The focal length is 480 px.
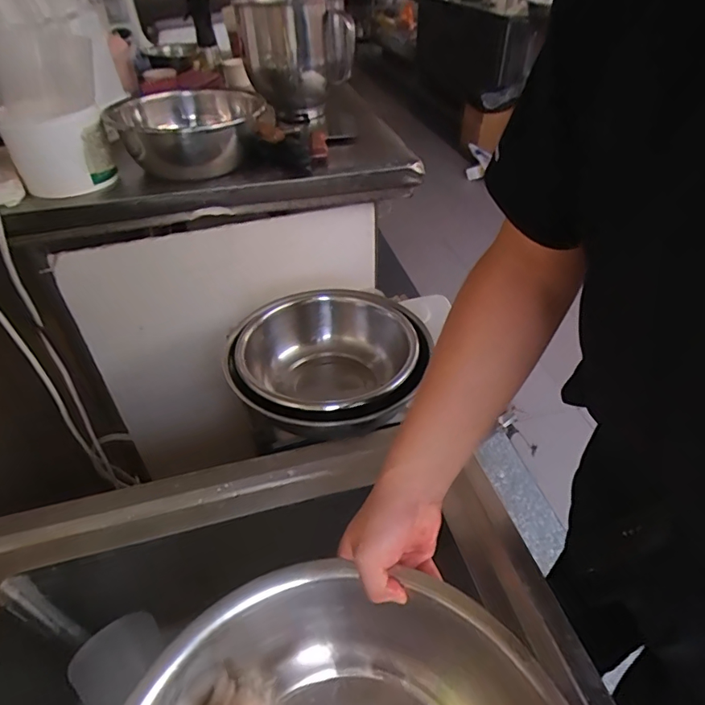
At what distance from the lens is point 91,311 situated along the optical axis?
0.90 m

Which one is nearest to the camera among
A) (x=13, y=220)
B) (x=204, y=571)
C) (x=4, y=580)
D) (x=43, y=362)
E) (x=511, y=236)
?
(x=511, y=236)

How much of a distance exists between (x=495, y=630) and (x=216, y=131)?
0.79m

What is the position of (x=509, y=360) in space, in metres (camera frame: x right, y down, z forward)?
(0.147, 0.007, 0.450)

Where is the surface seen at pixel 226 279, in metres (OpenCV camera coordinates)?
(-0.256, -0.148, 0.975)

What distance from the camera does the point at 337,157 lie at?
3.203 feet

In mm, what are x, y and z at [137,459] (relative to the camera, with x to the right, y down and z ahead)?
(-542, 268, 1207)

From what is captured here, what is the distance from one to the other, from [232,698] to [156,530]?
0.664 ft

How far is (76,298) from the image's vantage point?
0.88 metres

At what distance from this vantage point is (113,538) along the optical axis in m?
0.56

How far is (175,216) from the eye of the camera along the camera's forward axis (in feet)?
2.76

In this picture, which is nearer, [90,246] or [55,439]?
[90,246]

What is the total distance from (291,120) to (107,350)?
654mm

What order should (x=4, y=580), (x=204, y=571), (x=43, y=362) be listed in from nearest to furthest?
1. (x=4, y=580)
2. (x=204, y=571)
3. (x=43, y=362)

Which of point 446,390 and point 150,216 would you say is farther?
point 150,216

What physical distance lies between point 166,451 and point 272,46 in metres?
0.94

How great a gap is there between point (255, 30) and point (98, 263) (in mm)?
575

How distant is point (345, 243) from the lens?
1024mm

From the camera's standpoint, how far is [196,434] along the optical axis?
3.911 feet

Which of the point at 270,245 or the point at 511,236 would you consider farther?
the point at 270,245

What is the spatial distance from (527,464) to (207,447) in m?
1.04

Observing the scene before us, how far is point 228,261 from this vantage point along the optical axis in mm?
947

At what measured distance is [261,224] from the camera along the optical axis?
90.4cm
